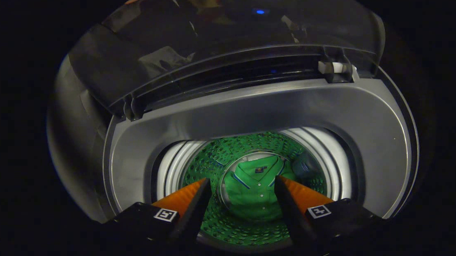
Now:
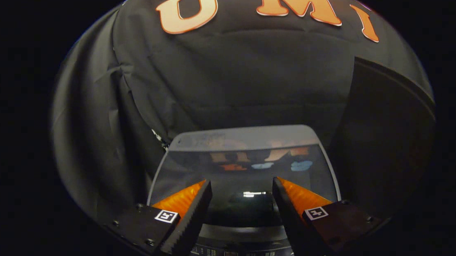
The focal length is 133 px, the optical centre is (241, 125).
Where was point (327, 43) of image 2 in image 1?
out of view
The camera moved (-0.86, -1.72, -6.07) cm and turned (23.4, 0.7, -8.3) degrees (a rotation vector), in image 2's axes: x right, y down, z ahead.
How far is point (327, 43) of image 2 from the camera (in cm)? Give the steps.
Same point in image 1: out of view, so can't triangulate
Depth by eye ≈ 34.9 cm
